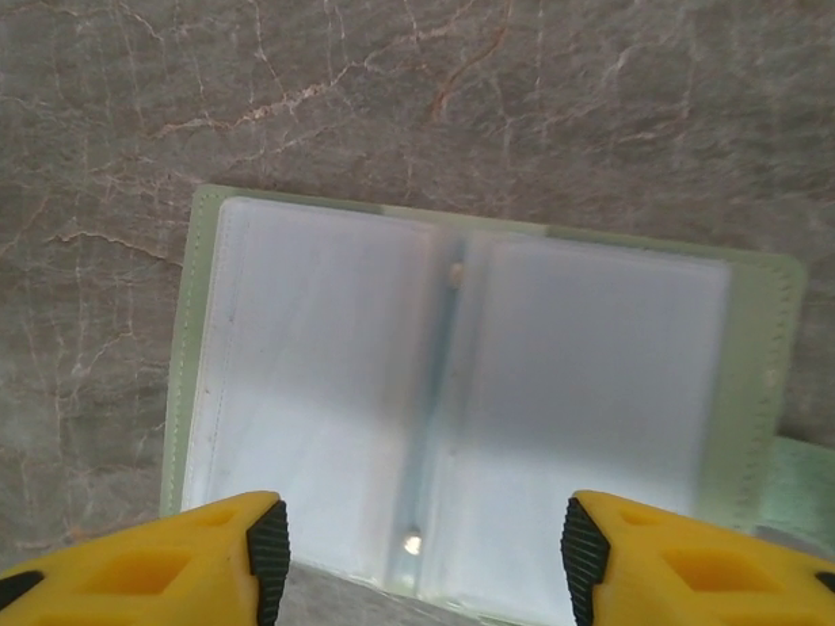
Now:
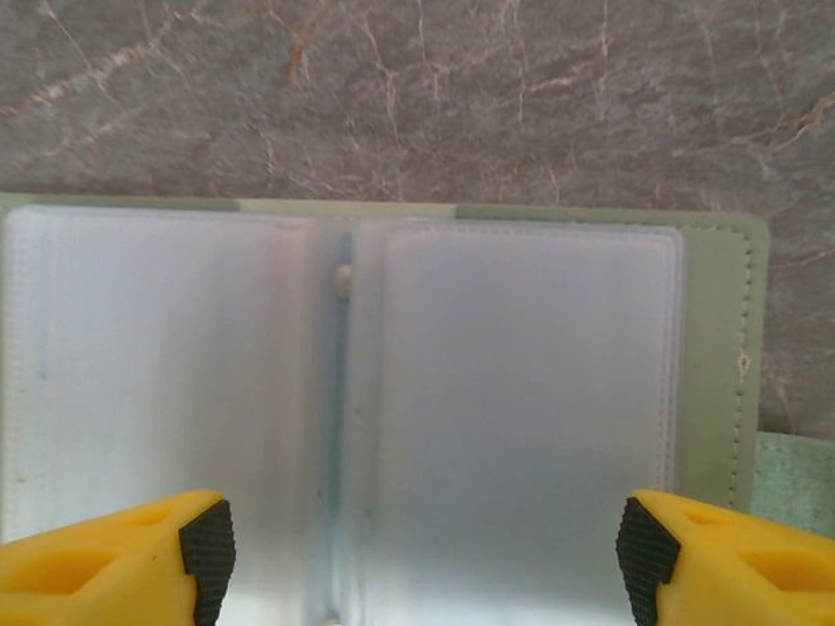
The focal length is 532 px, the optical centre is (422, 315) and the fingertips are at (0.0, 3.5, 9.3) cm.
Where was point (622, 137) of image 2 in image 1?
[691, 184]
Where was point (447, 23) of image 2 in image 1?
[559, 83]
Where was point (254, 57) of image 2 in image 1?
[406, 99]
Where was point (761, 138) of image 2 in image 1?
[811, 195]
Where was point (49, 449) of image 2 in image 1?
[228, 374]
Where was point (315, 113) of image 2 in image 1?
[447, 144]
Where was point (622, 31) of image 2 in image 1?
[702, 99]
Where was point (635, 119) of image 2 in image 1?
[703, 171]
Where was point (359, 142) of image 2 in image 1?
[479, 170]
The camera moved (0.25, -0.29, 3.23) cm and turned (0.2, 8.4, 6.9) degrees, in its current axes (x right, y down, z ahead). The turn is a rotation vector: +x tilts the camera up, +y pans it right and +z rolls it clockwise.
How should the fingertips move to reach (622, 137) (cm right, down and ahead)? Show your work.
Match in image 1: (691, 184)
Lens distortion: small
With the camera's turn undone = (691, 184) rotated by (-0.2, -8.4, -6.9) degrees = (583, 168)
Parallax in x = 583 - 622 = -39 px
Pixels from centre = 583 - 422 = 161 px
Depth = (focal length * move right - pixels from centre * move ahead) / parallax = (532 * 0.25 - 161 * 3.23) / (-39) = (133 - 520.03) / (-39) = -387.03 / (-39) = 9.9 cm
Right of the camera = (x - centre x) * depth / focal length = (622 - 422) * 9.9 / 532 = 3.7 cm
Down from the camera = (y - centre y) * depth / focal length = (137 - 315) * 9.9 / 532 = -3.3 cm
From the fingertips = (right, down, depth) - fingertips = (3.7, -3.3, 9.9) - (0.0, 3.5, 9.3) = (3.7, -6.8, 0.6) cm
If I closed now, would that point be between the fingertips? no
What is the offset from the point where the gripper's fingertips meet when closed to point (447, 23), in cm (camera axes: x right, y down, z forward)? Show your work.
Match in image 1: (559, 83)
Lens distortion: small
With the camera's turn undone = (559, 83) rotated by (-0.2, -8.4, -6.9) degrees = (451, 81)
Parallax in y = 81 - 23 = 58 px
Pixels from centre = 81 - 315 = -234 px
Depth = (focal length * move down - pixels from centre * move ahead) / parallax = (532 * (-0.29) - (-234) * 3.23) / 58 = (-154.28 - (-755.82)) / 58 = 601.54 / 58 = 10.4 cm
Right of the camera = (x - centre x) * depth / focal length = (447 - 422) * 10.4 / 532 = 0.5 cm
Down from the camera = (y - centre y) * depth / focal length = (23 - 315) * 10.4 / 532 = -5.7 cm
From the fingertips = (right, down, depth) - fingertips = (0.5, -5.7, 10.4) - (0.0, 3.5, 9.3) = (0.5, -9.2, 1.1) cm
If I closed now, would that point be between the fingertips? no
